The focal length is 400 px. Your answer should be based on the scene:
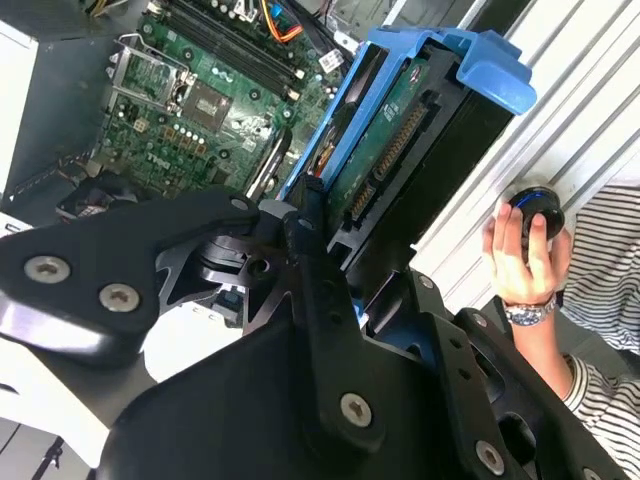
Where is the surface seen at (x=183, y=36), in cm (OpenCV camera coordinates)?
(-13.1, -19.6, 38.2)

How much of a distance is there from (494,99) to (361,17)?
337mm

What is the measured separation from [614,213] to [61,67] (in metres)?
0.84

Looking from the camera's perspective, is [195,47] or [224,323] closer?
[224,323]

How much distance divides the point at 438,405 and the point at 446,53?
0.09 m

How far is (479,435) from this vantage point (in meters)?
0.07

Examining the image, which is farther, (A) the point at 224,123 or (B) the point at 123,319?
(A) the point at 224,123

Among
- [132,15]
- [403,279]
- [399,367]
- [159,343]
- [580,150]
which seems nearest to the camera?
[399,367]

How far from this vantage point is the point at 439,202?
0.393ft

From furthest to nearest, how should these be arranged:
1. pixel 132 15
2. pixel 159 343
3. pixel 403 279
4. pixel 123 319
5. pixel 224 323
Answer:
pixel 159 343 > pixel 132 15 > pixel 224 323 > pixel 403 279 > pixel 123 319

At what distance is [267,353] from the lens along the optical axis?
0.07 metres

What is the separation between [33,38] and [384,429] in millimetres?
329

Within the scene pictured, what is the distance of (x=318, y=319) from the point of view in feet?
0.26

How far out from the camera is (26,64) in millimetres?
270

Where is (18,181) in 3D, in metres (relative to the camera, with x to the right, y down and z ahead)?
(-0.251, -0.048, 0.329)

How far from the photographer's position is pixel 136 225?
85 millimetres

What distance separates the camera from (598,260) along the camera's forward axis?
2.401ft

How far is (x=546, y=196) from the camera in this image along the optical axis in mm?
456

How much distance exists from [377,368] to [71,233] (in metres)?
0.07

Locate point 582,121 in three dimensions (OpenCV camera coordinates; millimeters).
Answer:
(298, -132, 443)

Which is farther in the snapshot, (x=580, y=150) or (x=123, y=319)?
(x=580, y=150)

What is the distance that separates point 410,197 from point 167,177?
0.40 metres

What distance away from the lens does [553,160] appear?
465mm
